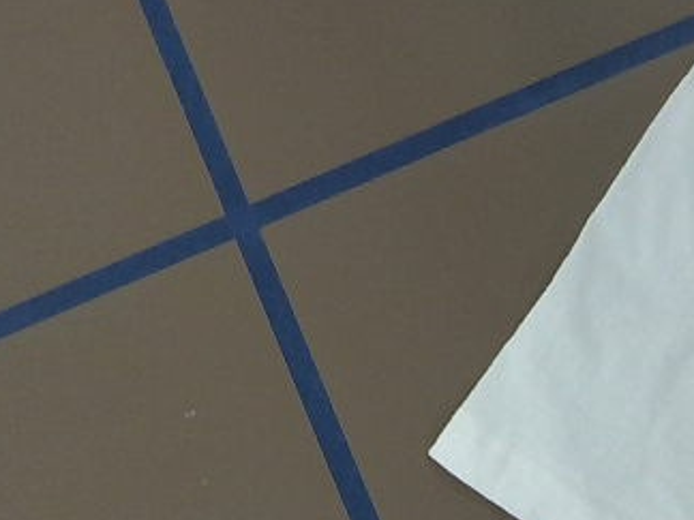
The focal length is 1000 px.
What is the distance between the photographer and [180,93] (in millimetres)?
390

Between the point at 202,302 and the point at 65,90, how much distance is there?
101mm

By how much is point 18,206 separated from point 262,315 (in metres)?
0.106

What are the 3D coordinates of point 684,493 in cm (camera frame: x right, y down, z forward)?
(12.2, 8.5, 36.8)

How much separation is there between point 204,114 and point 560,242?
0.146 metres

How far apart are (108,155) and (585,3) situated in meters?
0.196

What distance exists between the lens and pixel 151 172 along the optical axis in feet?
1.270

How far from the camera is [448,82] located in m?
0.388

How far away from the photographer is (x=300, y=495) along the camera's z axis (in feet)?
1.224

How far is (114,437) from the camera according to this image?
1.237 feet

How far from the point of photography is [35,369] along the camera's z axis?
0.381 meters

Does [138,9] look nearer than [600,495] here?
No

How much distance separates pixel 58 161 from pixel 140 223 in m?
0.041

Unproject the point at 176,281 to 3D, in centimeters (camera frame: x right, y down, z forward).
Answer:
(-6.6, 0.8, 38.3)

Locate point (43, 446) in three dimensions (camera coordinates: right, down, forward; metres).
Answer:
(-0.115, 0.071, 0.377)

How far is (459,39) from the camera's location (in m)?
0.389

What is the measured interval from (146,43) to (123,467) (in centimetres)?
16.6

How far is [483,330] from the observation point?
378mm

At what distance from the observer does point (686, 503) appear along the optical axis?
14.48 inches

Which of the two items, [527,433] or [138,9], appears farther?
[138,9]
